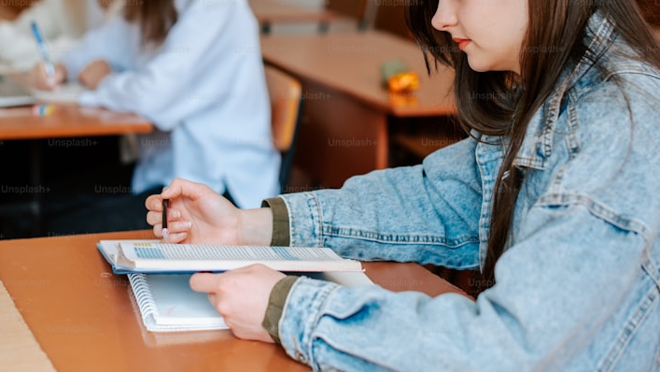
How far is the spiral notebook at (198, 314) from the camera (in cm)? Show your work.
Edge pixels: (130, 285), (372, 283)
Actual size ≈ 26.9 cm
Apparent size = sqrt((372 - 130)^2 + (285 - 283)^2) = 242 px
Focal length ≈ 1040 px
Distance = focal length * actual size / apparent size = 1040 * 26.9 / 242 = 115.6 cm
